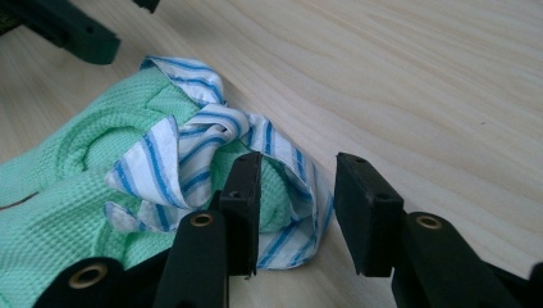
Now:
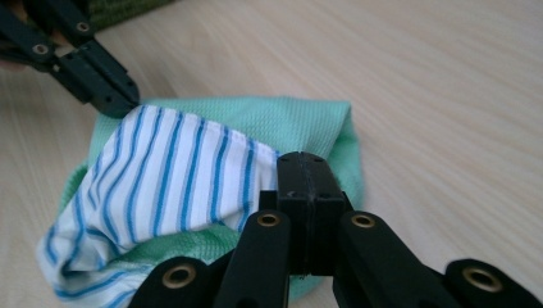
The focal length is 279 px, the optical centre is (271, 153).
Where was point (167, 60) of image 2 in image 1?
[34, 85]
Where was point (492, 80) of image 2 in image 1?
[408, 64]
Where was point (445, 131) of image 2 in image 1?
[343, 142]
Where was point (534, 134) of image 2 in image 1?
[451, 133]
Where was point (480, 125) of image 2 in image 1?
[388, 128]
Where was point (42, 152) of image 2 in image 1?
out of view
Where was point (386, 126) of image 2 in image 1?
hidden
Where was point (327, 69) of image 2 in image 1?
hidden
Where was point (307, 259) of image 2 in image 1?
on the gripper
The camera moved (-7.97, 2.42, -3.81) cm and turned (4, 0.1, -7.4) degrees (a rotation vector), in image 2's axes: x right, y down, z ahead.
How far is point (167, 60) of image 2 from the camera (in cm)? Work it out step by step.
In image 1: (34, 85)
Lens distortion: small
Without the rotation = (34, 85) rotated by (-4, -0.1, 7.4) degrees = (47, 76)
Shift in x = 47 - 167 = -120 px
Pixels from centre = 47 - 271 = -224 px
Depth = (focal length * move right - pixels from centre * move ahead) / shift = (279 * (-7.97) - (-224) * (-3.81)) / (-120) = (-2223.63 - 853.44) / (-120) = -3077.07 / (-120) = 25.6 cm
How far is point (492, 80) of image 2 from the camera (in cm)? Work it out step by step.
In image 1: (408, 64)
Lens distortion: small
Without the rotation = (408, 64) rotated by (-4, -0.1, 7.4) degrees = (414, 103)
Shift in x = 414 - 492 = -78 px
Pixels from centre = 414 - 271 = 143 px
Depth = (focal length * move right - pixels from centre * move ahead) / shift = (279 * (-7.97) - 143 * (-3.81)) / (-78) = (-2223.63 - (-544.83)) / (-78) = -1678.8 / (-78) = 21.5 cm
